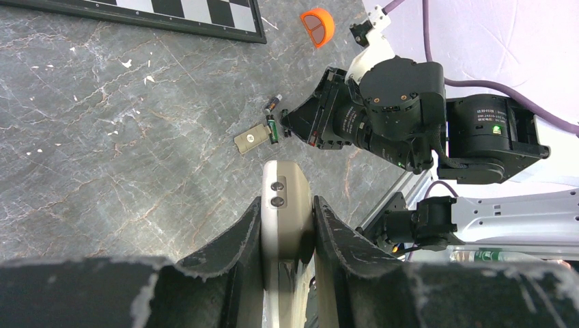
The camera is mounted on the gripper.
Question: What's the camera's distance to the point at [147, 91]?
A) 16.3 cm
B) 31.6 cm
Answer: B

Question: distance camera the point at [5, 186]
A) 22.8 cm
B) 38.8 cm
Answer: A

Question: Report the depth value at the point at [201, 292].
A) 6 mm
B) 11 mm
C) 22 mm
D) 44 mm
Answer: D

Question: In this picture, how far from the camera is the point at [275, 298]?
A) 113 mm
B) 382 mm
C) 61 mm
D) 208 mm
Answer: A

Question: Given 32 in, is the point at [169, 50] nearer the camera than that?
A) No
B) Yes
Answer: B

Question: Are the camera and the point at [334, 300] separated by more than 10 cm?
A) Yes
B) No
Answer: B

